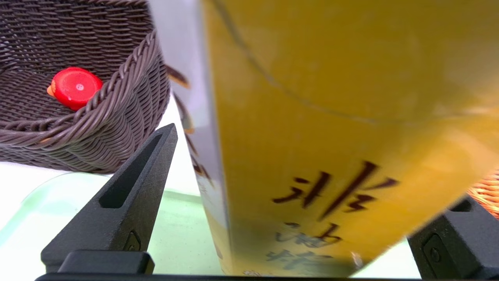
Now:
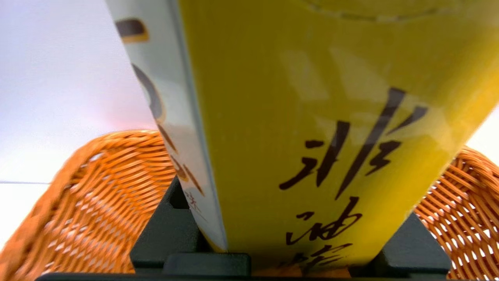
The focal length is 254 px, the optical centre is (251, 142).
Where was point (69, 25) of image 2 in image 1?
out of view
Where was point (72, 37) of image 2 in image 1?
out of view
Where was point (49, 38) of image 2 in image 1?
out of view
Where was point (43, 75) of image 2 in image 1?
out of view
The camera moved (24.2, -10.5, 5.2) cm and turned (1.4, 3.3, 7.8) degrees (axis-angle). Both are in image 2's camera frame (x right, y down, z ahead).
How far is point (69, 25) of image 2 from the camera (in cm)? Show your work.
Match in image 1: out of view, so can't triangulate
Depth by eye ≈ 14.4 cm
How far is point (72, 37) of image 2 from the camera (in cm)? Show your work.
Match in image 1: out of view, so can't triangulate
Depth by eye ≈ 14.9 cm
